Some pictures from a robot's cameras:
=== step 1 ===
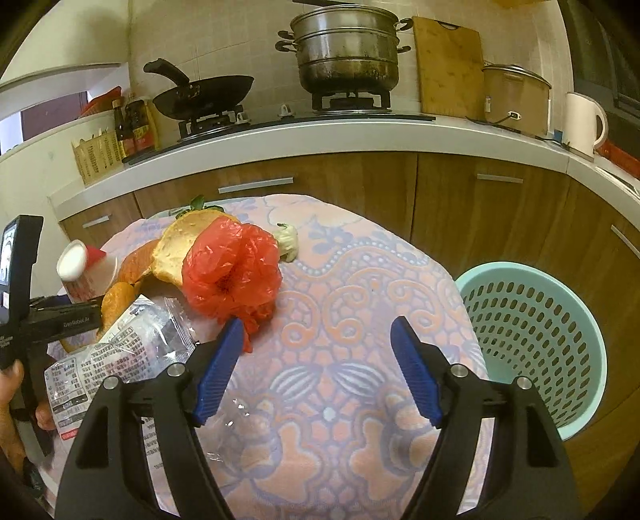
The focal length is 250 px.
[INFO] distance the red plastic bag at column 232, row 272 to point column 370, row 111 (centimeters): 59
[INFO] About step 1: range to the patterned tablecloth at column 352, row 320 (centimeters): 19
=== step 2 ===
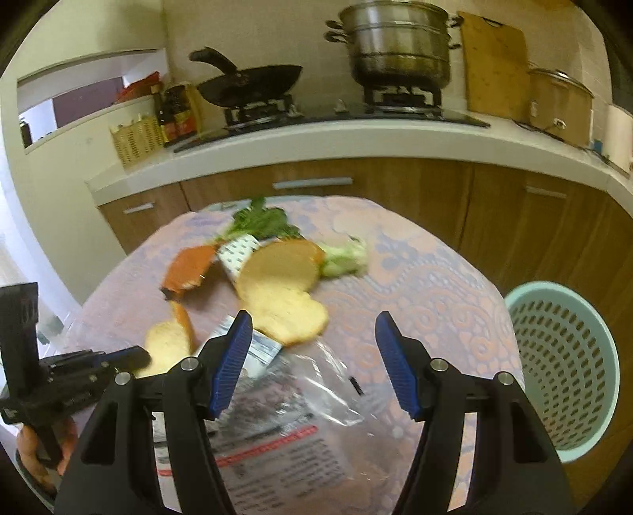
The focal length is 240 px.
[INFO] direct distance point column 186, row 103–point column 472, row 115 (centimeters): 107
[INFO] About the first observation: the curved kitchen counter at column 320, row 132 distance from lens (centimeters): 36
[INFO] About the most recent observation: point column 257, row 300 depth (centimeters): 19
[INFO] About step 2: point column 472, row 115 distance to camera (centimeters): 55
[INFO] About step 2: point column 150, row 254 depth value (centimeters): 34
